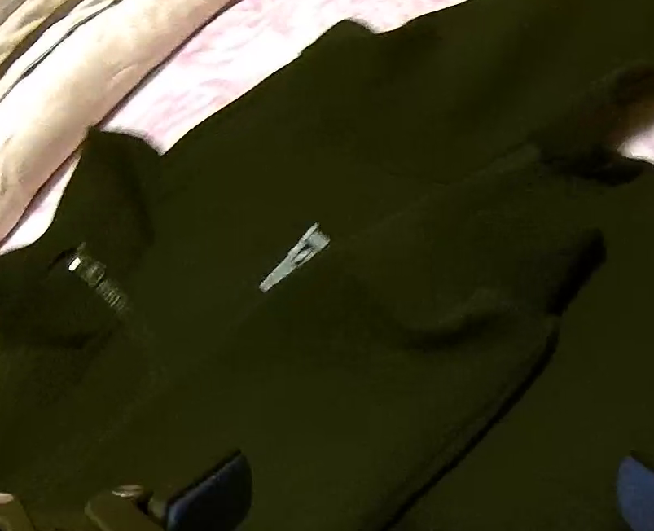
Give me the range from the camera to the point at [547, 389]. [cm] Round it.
About 27 cm

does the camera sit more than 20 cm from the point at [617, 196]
Yes

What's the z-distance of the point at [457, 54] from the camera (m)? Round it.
About 0.38 m

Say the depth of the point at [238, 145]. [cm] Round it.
About 42 cm

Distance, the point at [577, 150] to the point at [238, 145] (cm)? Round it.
About 23 cm

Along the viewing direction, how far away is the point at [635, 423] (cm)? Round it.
About 25 cm

